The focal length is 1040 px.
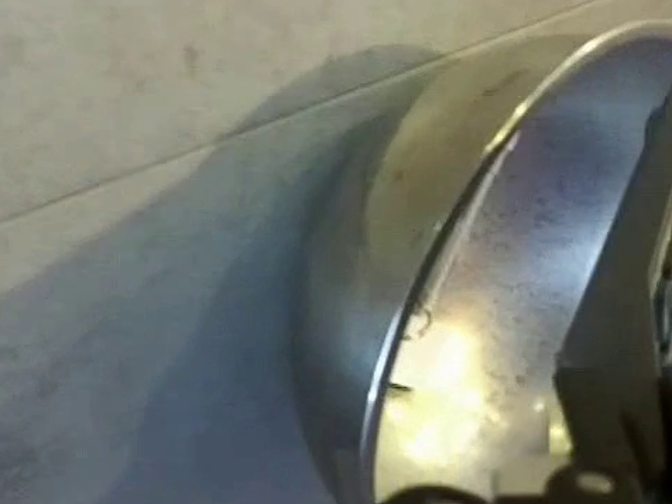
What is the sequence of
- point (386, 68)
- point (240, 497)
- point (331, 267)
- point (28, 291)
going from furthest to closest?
point (240, 497), point (386, 68), point (331, 267), point (28, 291)

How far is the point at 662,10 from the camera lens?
48.2 cm

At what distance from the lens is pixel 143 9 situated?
0.267 meters

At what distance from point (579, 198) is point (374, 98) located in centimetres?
8.3

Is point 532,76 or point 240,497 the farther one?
point 240,497

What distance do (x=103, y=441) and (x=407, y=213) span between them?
0.381 ft

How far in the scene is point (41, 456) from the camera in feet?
0.984

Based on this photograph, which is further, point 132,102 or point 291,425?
point 291,425

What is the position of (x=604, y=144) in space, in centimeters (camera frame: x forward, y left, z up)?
(35.8, -9.4, 3.8)

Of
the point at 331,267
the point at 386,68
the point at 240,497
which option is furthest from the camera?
the point at 240,497

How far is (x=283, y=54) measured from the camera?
1.013ft

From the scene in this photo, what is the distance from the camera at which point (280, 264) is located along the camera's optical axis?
346 mm

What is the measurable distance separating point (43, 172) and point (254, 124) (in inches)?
2.78

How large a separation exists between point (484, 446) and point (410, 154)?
121 mm

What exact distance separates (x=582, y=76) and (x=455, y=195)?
8.8 cm

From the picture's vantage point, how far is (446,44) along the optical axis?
1.206ft

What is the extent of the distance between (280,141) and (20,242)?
0.088m

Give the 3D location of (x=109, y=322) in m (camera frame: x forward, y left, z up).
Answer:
(0.299, 0.063, -0.020)

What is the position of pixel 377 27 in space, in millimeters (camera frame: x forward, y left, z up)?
(336, -14, 71)

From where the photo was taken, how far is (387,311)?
27.7 centimetres

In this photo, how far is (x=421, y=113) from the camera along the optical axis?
308mm

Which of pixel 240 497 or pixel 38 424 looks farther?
pixel 240 497

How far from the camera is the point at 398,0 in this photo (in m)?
0.338
